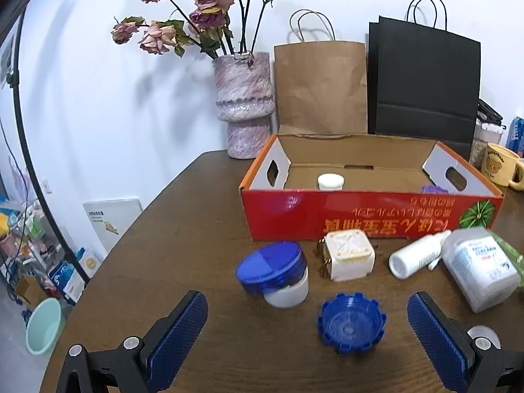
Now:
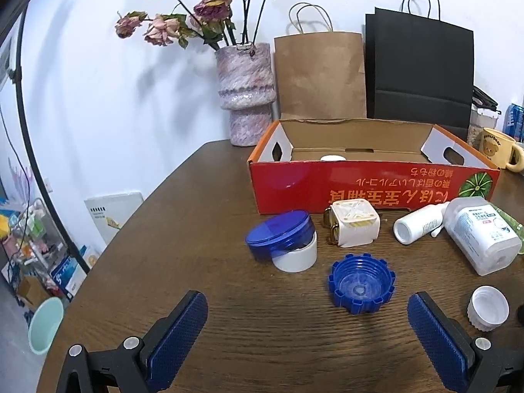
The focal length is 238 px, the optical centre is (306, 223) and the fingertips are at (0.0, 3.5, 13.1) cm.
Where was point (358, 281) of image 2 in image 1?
[348, 320]
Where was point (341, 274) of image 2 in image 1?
[332, 313]
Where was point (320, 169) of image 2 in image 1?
[315, 197]
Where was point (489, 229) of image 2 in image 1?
[488, 266]
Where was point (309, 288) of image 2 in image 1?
[299, 326]
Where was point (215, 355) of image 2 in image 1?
[205, 388]
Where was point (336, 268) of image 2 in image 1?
[326, 308]
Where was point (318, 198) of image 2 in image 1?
[312, 226]
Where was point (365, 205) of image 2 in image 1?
[360, 237]
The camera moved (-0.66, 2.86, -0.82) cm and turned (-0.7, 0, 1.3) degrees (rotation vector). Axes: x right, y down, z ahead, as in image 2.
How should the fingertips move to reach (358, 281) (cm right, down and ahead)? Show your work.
In image 1: (348, 320)
Lens distortion: too large to triangulate
Estimated depth ≈ 18.6 cm
Right of the camera ≈ 4.2 cm
Down from the camera ≈ 4.7 cm
From the fingertips = (right, down, depth) - fingertips = (4.2, 4.7, 18.6) - (0.0, 3.5, 13.1) = (4.2, 1.2, 5.5) cm
Would the fingertips close on that exact spot? no
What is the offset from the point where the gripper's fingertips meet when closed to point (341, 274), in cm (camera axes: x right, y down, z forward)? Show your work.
In image 1: (332, 313)
Lens distortion: too large to triangulate
Estimated depth ≈ 18.8 cm
Right of the camera ≈ 2.9 cm
Down from the camera ≈ 4.2 cm
From the fingertips = (right, down, depth) - fingertips = (2.9, 4.2, 18.8) - (0.0, 3.5, 13.1) = (2.9, 0.7, 5.7) cm
Would the fingertips close on that exact spot? no
